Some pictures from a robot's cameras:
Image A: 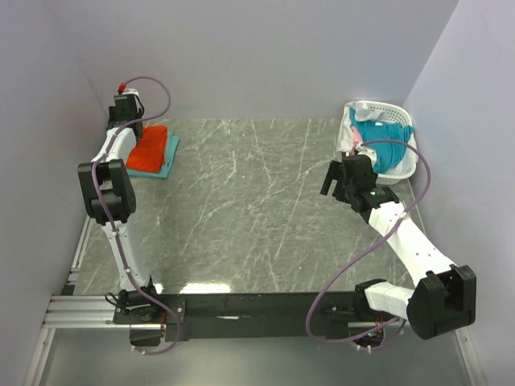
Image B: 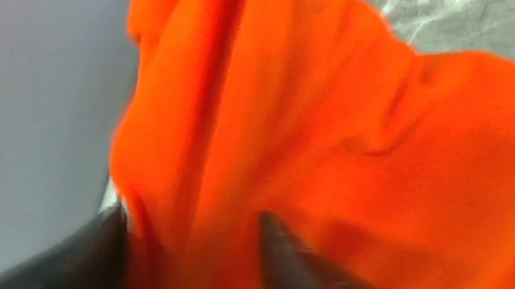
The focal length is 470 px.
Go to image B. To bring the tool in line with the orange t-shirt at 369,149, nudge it right.
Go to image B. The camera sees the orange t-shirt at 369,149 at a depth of 6.6in.
